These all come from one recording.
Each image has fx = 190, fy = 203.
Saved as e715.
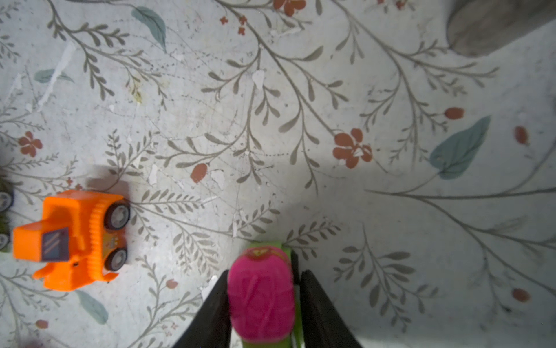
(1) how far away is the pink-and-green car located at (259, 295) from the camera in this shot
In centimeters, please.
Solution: 7.1 cm
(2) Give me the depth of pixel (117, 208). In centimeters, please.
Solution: 10.2 cm
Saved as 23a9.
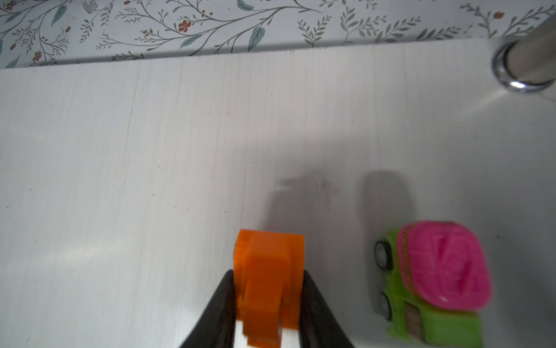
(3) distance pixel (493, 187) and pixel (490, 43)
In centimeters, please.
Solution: 8.0 cm
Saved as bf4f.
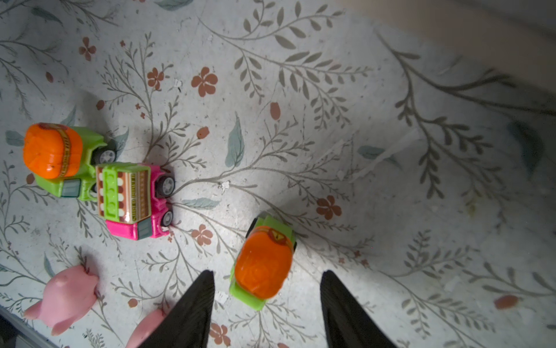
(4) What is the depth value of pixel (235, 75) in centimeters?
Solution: 11.8 cm
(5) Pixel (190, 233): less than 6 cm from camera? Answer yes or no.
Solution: no
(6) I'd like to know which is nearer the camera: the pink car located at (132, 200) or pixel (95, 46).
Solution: the pink car located at (132, 200)
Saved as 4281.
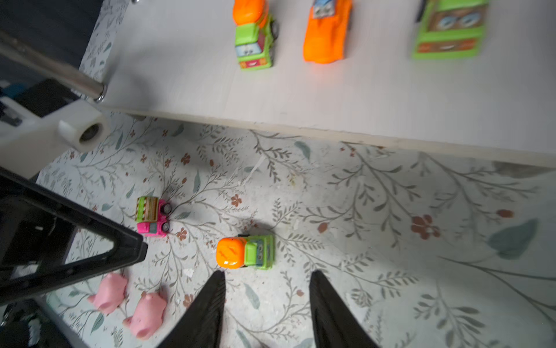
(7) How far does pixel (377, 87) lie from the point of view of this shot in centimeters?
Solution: 13.1 cm
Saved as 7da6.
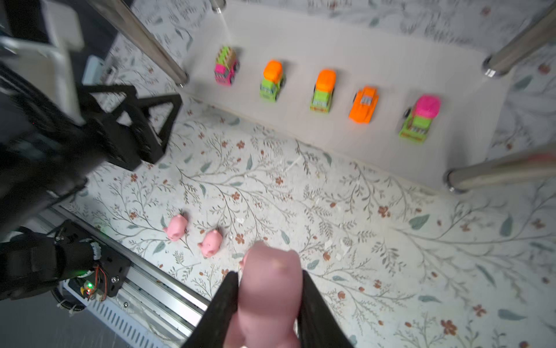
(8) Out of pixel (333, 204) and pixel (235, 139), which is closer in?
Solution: pixel (333, 204)
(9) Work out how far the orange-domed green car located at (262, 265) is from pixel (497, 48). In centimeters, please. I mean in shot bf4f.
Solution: 14.4 cm
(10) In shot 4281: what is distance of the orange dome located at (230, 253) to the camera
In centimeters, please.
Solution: 17.9 cm
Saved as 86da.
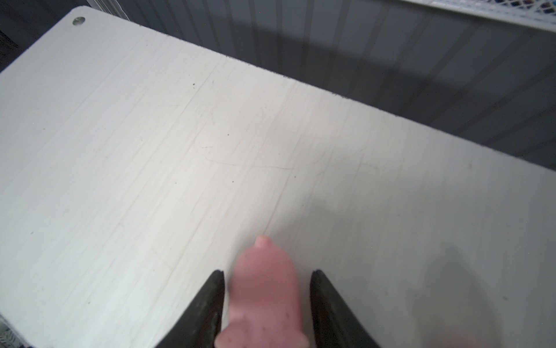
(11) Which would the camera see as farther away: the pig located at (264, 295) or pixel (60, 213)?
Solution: pixel (60, 213)
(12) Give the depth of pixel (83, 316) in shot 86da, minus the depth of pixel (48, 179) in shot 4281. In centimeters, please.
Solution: -33.7 cm
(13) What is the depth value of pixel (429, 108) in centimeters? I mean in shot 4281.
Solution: 11.6 cm
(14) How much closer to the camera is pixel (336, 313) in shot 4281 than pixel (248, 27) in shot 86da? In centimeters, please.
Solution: 34.5 cm
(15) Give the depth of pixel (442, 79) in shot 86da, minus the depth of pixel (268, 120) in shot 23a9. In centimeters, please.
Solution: 20.2 cm
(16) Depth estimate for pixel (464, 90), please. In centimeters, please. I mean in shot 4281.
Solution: 11.1 cm
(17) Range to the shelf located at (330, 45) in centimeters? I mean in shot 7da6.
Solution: 32.0 cm
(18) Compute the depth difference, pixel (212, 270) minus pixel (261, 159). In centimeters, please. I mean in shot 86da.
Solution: -2.0 cm
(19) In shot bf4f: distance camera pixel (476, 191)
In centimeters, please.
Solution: 10.0 cm
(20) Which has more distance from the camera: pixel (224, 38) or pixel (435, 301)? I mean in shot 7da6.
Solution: pixel (224, 38)
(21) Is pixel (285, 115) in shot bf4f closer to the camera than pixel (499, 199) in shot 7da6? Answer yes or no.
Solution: yes
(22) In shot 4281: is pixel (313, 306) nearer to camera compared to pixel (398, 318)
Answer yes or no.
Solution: yes
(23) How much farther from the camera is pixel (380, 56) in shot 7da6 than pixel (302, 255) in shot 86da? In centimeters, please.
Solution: 19.5 cm
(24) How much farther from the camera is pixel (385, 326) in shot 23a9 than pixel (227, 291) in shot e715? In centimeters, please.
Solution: 2.2 cm
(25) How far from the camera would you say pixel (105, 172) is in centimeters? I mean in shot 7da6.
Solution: 45.7 cm
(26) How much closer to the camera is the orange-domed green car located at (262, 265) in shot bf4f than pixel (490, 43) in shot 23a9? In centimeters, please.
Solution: 2.3 cm
